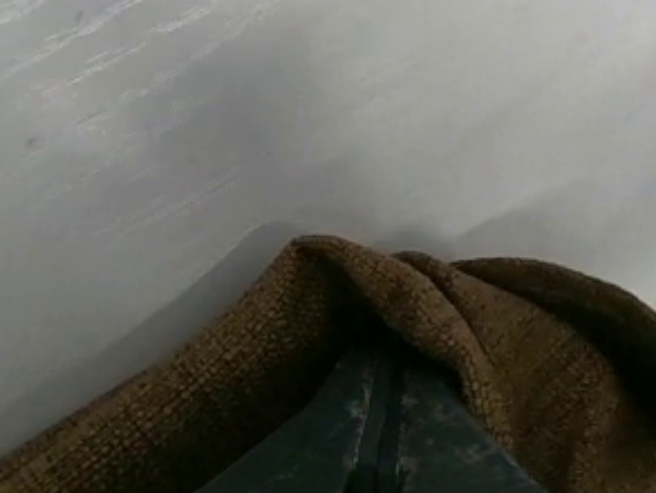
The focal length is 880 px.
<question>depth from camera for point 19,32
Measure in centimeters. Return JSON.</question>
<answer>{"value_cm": 10.6}</answer>
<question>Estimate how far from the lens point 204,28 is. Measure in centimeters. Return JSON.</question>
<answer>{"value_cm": 11.8}</answer>
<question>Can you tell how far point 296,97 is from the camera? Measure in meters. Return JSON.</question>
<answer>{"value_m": 0.128}</answer>
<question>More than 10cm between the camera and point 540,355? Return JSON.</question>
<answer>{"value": true}</answer>
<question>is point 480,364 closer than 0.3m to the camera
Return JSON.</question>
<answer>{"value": true}</answer>
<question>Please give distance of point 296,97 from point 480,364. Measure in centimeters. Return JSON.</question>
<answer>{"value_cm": 4.8}</answer>
